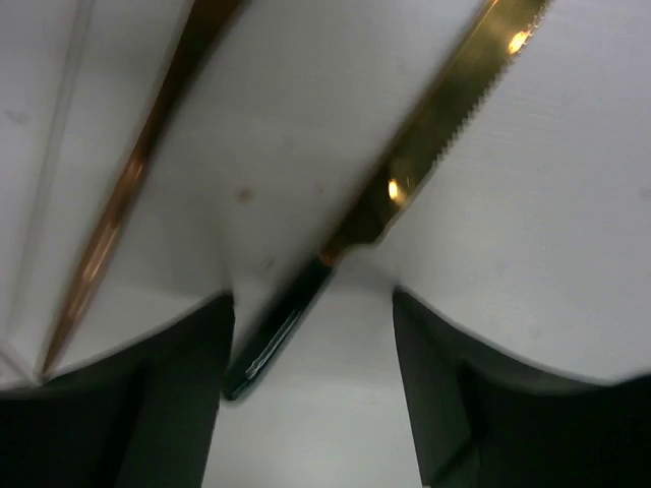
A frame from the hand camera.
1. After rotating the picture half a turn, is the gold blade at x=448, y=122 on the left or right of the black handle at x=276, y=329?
left
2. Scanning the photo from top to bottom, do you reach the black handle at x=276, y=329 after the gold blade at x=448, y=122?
yes
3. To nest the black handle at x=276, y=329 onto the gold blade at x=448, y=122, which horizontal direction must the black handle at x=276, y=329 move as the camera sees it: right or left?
right
